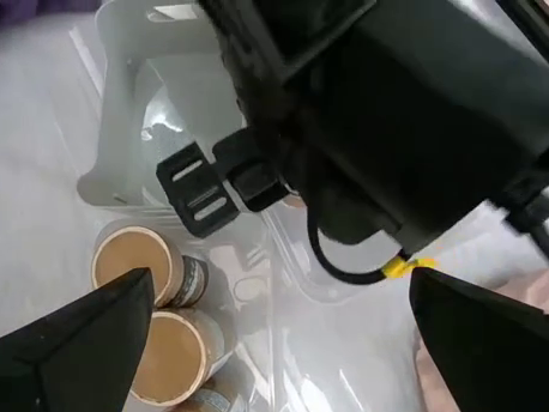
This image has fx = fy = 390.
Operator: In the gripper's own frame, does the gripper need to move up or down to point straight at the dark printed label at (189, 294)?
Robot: Move the gripper down.
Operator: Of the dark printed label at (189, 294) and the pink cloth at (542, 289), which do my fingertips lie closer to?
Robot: The closer one is the dark printed label.
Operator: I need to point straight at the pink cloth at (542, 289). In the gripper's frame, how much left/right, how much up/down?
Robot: It's 20.6 cm to the right and 9.6 cm down in the gripper's frame.
